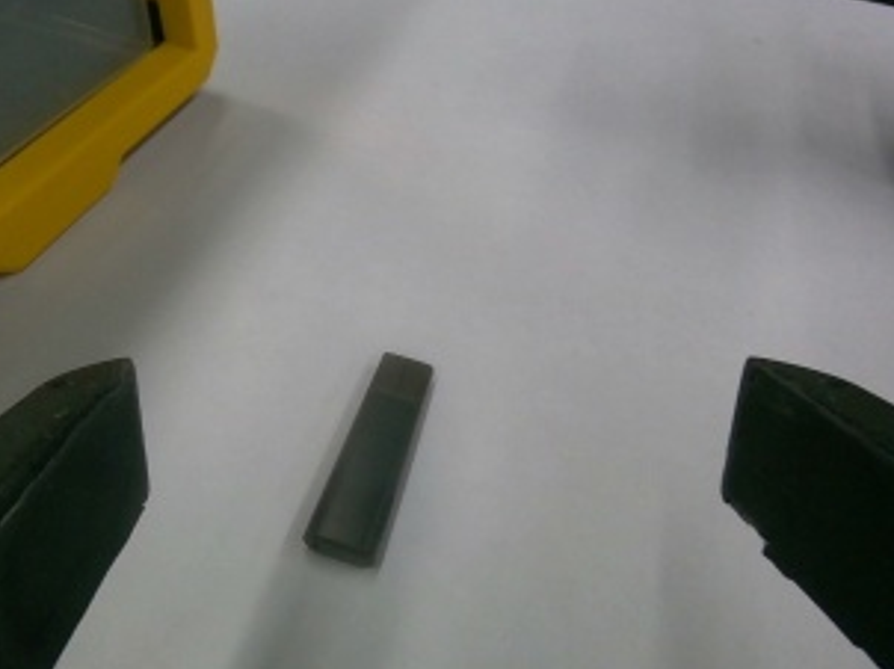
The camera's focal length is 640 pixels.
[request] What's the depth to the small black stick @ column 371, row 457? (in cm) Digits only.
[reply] 17.1
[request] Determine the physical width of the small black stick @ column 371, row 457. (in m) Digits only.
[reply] 0.018
